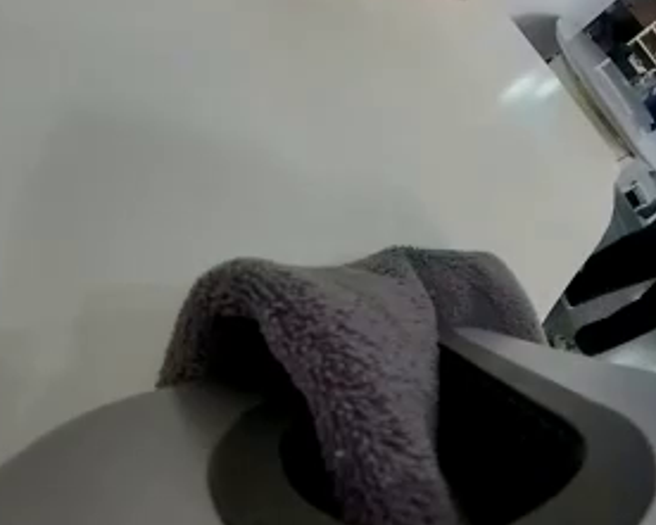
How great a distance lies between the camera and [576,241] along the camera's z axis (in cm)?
23.0

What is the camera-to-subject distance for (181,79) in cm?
12.3

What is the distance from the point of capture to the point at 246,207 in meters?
0.122

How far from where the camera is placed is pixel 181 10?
0.426ft

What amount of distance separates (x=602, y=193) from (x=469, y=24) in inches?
9.33

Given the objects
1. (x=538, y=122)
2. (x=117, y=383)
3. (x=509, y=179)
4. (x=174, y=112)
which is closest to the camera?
(x=117, y=383)

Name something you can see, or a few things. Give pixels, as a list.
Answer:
- grey cloth [345,359]

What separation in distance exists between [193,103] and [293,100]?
0.043 metres

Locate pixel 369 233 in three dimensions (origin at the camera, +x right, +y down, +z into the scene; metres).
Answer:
(0.016, -0.011, 0.142)

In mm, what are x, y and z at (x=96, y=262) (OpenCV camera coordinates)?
(-63, 3, 96)

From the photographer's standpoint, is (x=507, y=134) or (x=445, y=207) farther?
(x=507, y=134)

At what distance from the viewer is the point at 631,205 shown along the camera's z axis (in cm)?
331.8

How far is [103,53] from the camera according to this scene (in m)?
0.108

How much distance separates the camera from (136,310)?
0.323ft

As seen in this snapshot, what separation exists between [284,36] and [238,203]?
0.315ft

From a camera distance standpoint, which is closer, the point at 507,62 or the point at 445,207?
the point at 445,207

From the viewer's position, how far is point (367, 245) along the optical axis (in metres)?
0.140

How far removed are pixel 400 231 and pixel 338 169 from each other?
0.037 meters
